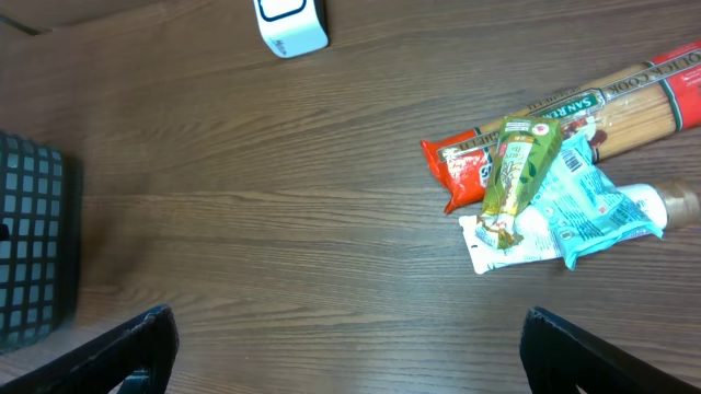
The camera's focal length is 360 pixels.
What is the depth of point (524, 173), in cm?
33.5
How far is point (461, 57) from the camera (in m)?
0.47
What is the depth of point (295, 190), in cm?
52.2
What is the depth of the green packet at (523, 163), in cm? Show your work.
Actual size ≈ 13.4 cm
Edge pixels: (502, 248), (535, 117)
Size in the image = √((535 − 502)² + (248 − 117)²) = 135 px
Distance = focal length × actual size ÷ size in the image = 360 × 13.4 ÷ 135 = 35.7 cm
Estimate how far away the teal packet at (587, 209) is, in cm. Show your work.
Actual size ≈ 7.2 cm
Edge pixels: (554, 237), (615, 187)
Size in the image = √((615 − 554)² + (237 − 187)²) = 79 px
Distance = focal length × actual size ÷ size in the image = 360 × 7.2 ÷ 79 = 32.8 cm
